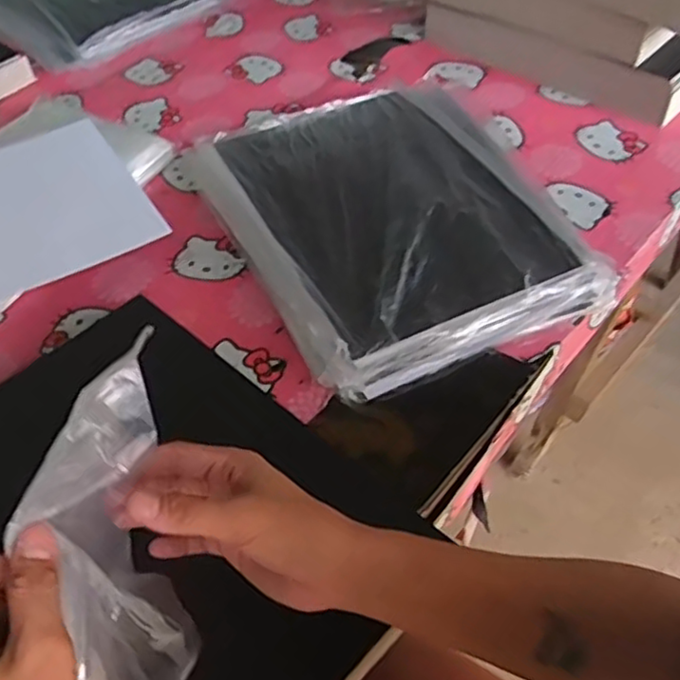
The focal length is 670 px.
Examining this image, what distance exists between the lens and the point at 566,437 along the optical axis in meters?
1.530

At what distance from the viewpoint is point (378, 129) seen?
2.675 feet

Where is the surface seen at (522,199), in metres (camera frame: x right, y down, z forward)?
(0.194, -0.149, 0.720)

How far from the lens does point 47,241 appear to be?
720mm

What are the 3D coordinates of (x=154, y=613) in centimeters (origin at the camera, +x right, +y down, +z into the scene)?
(-10.6, 15.6, 37.4)

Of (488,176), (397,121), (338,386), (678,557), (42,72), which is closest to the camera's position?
(338,386)

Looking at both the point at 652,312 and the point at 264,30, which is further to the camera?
the point at 652,312

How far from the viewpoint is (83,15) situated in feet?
3.466

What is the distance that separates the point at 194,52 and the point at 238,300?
57.6 centimetres

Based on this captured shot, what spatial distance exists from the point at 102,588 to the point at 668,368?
70.01 inches

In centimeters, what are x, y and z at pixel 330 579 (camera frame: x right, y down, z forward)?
(-0.5, 12.9, 35.5)

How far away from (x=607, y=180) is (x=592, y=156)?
2.19 inches

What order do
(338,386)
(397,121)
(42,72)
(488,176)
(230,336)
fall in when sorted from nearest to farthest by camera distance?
(338,386)
(230,336)
(488,176)
(397,121)
(42,72)

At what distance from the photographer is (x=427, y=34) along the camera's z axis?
1.065 meters

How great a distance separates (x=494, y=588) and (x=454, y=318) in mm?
297

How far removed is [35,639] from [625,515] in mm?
1482

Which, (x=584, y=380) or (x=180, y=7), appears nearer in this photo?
(x=180, y=7)

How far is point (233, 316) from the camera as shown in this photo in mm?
674

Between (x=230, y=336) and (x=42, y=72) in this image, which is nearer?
(x=230, y=336)

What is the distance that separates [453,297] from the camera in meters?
0.639

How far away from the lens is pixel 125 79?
3.296ft

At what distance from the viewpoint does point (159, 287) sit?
70.3cm

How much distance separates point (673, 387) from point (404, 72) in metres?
1.214
